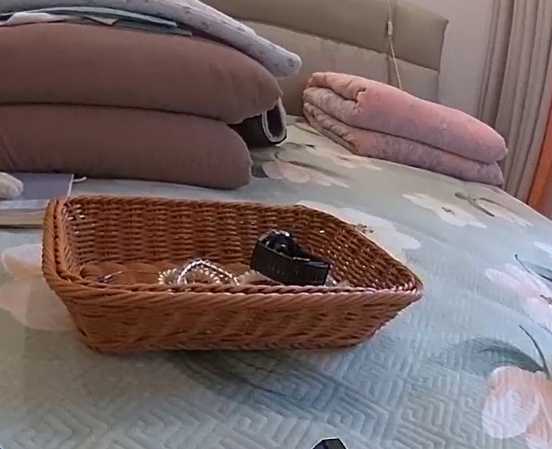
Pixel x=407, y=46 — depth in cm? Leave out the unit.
197.0
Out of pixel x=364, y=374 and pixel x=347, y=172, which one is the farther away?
pixel x=347, y=172
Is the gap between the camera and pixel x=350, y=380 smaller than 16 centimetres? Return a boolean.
false
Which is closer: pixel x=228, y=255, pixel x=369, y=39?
pixel x=228, y=255
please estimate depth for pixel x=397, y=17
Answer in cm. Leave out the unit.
191.8
